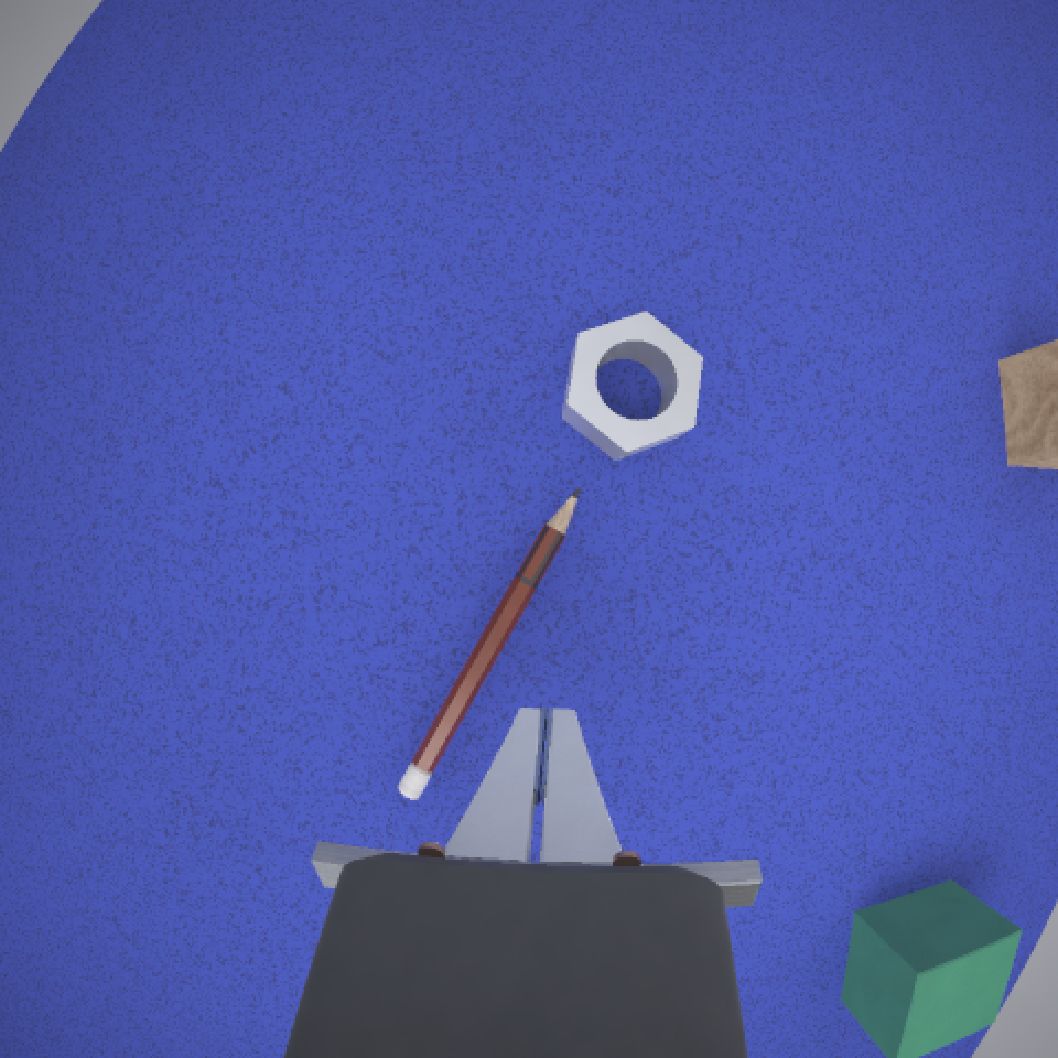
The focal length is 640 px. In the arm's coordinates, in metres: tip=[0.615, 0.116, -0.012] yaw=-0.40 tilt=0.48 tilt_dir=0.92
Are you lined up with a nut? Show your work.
Nut: at (657, 360)
Going straight down, the gripper lands at: (538, 675)
Error right in the image ≈ 0.035 m
Error up in the image ≈ 0.099 m
Image right, in the arm's axes = (cos(yaw), sin(yaw)) = (cos(-0.40), sin(-0.40)) = (0.921, -0.389)
Image up, in the arm's axes = (-sin(yaw), cos(yaw)) = (0.389, 0.921)
Move = error right × image right + error up × image up = 0.035 × (0.921, -0.389) + 0.099 × (0.389, 0.921) = (0.071, 0.078) m
Goal = tip + move = (0.615, 0.116) + (0.071, 0.078) = (0.686, 0.194) m
Length of the move = √(0.071² + 0.078²) = 0.105 m
Lined up (within 0.02 m)? 0.105 ≥ 0.02, so no
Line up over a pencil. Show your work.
Pencil: at (488, 651)
Going straight down, the gripper lands at: (538, 675)
Error right in the image ≈ -0.016 m
Error up in the image ≈ 0.009 m
Image right, in the arm's axes = (cos(yaw), sin(yaw)) = (cos(-0.40), sin(-0.40)) = (0.921, -0.389)
Image up, in the arm's axes = (-sin(yaw), cos(yaw)) = (0.389, 0.921)
Move = error right × image right + error up × image up = -0.016 × (0.921, -0.389) + 0.009 × (0.389, 0.921) = (-0.011, 0.015) m
Goal = tip + move = (0.615, 0.116) + (-0.011, 0.015) = (0.604, 0.131) m
Length of the move = √((-0.011)² + 0.015²) = 0.019 m
Lined up to begin with (within 0.02 m)? 0.019 < 0.02, so yes
